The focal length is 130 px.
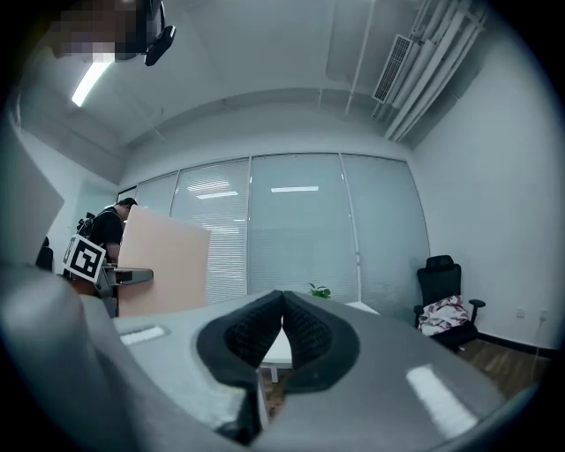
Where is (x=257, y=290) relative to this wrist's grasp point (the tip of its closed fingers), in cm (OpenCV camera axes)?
(-23.8, 56.7, 107.5)

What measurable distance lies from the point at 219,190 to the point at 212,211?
0.26 meters

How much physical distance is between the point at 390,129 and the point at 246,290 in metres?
2.79

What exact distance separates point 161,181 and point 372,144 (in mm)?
3127

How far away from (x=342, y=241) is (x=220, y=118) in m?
2.54

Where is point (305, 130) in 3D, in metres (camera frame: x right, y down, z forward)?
(0.309, -1.283, 1.577)

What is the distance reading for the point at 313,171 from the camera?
4.684 feet

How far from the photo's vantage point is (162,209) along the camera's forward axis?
1427 millimetres

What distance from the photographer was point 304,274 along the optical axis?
3.917 feet

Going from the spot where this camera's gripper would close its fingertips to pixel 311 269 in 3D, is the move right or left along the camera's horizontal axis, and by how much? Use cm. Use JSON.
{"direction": "right", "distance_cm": 26.9}

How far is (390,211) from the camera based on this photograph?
128.4 cm

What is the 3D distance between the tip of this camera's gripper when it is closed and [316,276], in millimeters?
1203

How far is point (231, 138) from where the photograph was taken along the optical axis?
63.20 inches

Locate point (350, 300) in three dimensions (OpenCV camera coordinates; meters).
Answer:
(0.644, 0.731, 1.107)

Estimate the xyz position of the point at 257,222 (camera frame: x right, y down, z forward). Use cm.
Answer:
(-26.0, -2.7, 132.8)

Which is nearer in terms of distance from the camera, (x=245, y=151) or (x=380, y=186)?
(x=380, y=186)

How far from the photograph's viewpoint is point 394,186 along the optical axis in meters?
1.35

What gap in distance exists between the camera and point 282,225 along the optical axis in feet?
4.29

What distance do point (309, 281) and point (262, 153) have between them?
1520mm

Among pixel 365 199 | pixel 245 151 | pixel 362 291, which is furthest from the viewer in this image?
pixel 245 151

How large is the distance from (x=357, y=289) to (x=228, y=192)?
1.69 m

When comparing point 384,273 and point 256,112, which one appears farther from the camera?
point 256,112

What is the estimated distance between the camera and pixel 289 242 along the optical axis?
4.157ft

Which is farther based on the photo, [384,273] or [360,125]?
[360,125]

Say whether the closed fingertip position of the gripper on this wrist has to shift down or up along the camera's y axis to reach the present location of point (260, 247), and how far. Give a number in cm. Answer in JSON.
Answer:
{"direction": "down", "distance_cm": 16.9}

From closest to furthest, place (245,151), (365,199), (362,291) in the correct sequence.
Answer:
1. (362,291)
2. (365,199)
3. (245,151)

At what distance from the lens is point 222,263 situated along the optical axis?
1251 mm
